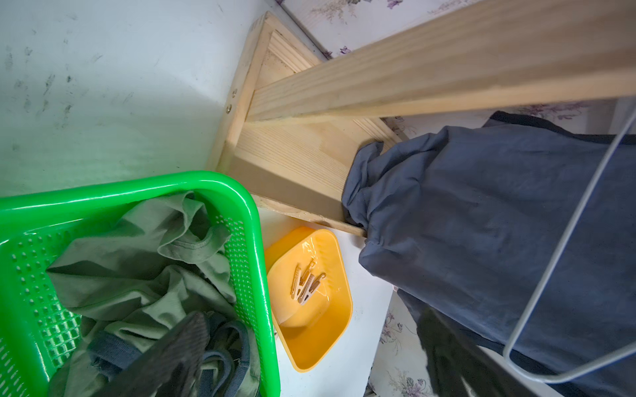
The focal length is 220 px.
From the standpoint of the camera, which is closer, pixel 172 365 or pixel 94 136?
pixel 172 365

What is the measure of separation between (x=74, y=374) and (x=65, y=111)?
25.8cm

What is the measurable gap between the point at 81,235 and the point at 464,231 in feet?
1.682

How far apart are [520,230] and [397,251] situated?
0.596ft

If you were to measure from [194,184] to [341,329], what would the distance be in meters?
0.409

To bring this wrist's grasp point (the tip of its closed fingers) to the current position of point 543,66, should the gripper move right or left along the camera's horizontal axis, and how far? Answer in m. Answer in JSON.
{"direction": "right", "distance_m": 0.087}

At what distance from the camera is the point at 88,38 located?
231 millimetres

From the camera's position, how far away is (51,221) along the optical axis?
0.222 metres

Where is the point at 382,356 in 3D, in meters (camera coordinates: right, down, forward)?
(0.240, 0.528, 0.781)

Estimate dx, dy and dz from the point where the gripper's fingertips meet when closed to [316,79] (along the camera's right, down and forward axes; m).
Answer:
(0.002, -0.146, 0.100)

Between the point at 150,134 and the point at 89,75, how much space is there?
71 millimetres

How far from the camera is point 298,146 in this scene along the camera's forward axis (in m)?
0.409

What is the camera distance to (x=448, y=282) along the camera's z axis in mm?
350

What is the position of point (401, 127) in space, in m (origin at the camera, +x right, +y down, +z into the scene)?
(0.238, -0.177, 0.611)

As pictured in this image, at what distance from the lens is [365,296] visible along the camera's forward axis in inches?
24.96

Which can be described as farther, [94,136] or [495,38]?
[94,136]

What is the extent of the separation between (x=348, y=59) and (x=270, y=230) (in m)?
0.297

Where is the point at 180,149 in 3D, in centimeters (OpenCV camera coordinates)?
(-17.7, -5.8, 29.5)

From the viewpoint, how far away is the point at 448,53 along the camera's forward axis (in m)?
0.113

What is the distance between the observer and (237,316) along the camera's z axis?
13.05 inches

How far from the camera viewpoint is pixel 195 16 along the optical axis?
28.7 centimetres

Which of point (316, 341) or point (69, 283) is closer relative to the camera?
point (69, 283)

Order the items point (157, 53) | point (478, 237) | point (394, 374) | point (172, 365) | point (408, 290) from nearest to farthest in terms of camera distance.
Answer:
point (172, 365) < point (157, 53) < point (478, 237) < point (408, 290) < point (394, 374)

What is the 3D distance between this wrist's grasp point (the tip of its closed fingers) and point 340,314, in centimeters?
44.1

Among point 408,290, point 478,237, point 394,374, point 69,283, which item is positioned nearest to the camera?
point 69,283

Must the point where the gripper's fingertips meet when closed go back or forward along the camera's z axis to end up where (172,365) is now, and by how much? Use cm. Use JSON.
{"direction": "back", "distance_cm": 2.2}

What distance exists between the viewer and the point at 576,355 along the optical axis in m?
0.252
